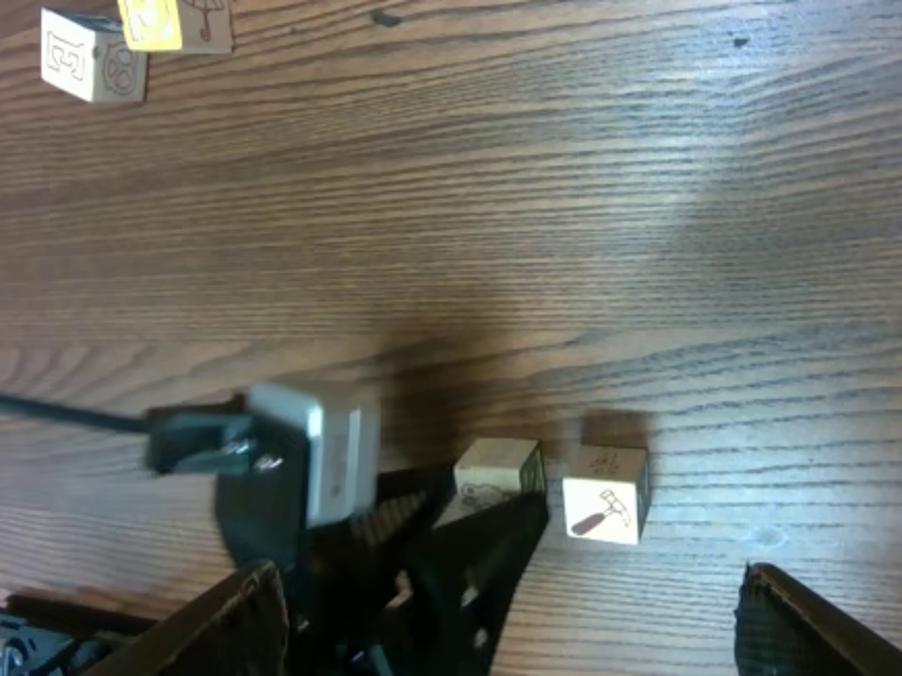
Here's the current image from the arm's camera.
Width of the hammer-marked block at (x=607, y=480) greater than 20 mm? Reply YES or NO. YES
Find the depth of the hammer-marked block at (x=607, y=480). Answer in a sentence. Measured from the camera, the hammer-marked block at (x=607, y=480) is 26.8 cm away.
